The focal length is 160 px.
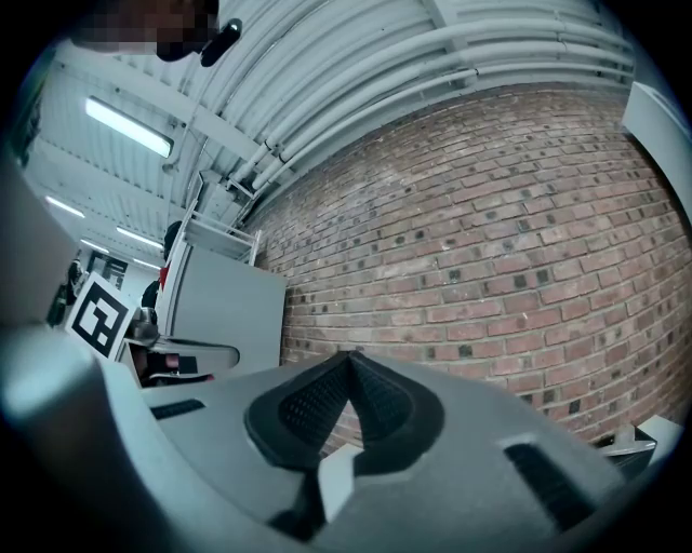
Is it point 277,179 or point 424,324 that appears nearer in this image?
point 424,324

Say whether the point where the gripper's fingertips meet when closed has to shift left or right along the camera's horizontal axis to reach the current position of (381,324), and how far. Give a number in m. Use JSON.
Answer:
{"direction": "right", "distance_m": 0.123}

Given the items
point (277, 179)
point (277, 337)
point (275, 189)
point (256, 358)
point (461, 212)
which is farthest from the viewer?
point (275, 189)

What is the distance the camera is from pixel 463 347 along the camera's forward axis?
1.298 ft

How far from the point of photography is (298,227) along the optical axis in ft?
3.578

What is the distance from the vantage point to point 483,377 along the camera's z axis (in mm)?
333

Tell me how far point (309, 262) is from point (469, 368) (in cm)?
84.8

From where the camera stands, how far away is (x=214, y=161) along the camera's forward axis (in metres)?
1.373

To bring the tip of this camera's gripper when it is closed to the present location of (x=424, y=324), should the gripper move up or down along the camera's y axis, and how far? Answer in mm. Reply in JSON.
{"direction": "down", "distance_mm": 120}

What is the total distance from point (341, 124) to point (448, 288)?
46.73 inches

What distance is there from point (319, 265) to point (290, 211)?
70.1 cm

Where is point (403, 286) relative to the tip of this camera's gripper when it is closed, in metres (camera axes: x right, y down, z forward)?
(0.202, 0.003, 0.454)

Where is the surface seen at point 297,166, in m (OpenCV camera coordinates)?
(-0.515, -1.050, 1.440)

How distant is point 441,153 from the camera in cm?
60.4

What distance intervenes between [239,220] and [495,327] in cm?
255.2

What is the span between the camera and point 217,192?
1.463 metres

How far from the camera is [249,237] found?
1236mm

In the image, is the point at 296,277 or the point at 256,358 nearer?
the point at 256,358

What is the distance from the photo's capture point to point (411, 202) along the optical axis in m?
0.636

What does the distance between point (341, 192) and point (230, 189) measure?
4.753 ft

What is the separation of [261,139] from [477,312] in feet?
6.986

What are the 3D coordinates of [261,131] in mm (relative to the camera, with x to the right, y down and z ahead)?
(-861, -1372, 1187)

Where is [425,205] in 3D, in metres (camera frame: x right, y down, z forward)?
(0.306, -0.262, 0.593)

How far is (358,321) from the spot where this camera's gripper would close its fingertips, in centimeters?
54.0

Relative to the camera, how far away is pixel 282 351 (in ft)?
2.727

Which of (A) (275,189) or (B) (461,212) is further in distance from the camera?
(A) (275,189)

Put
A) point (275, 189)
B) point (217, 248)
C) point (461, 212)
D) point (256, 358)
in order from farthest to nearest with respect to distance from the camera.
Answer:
point (275, 189) → point (217, 248) → point (256, 358) → point (461, 212)
